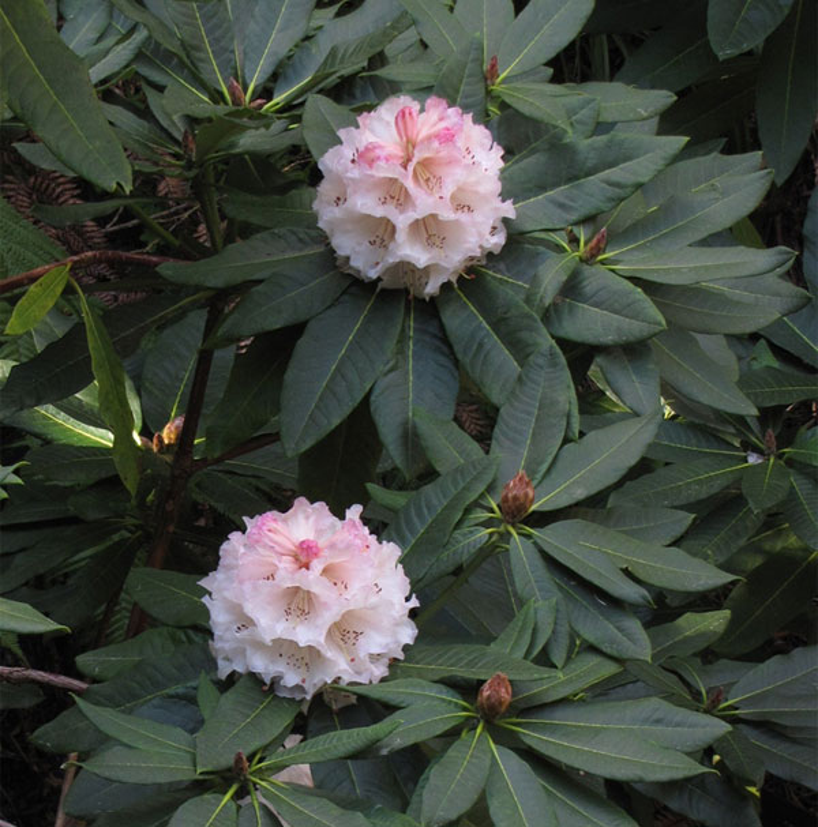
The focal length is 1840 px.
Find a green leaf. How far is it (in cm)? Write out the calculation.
Position in the image: (112, 395)
Opposite edges: (77, 286), (134, 493)
Apparent size = √((134 − 77)² + (493 − 286)²) = 215 px
Real size ≈ 14.0 cm
Distance = focal length × real size / apparent size = 1840 × 14.0 / 215 = 119.8 cm
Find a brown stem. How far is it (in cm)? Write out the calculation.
Position in the image: (179, 463)
Opposite edges: (138, 632), (220, 303)
Apparent size = √((220 − 138)² + (632 − 303)²) = 339 px
Real size ≈ 25.6 cm
Distance = focal length × real size / apparent size = 1840 × 25.6 / 339 = 138.9 cm
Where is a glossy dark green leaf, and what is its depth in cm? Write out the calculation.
Position in the image: (582, 179)
Opposite edges: (514, 203), (680, 141)
Apparent size = √((680 − 514)² + (203 − 141)²) = 177 px
Real size ≈ 12.0 cm
Distance = focal length × real size / apparent size = 1840 × 12.0 / 177 = 124.7 cm
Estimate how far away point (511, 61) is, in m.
1.341
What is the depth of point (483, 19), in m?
1.373
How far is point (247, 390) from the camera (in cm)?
127.0
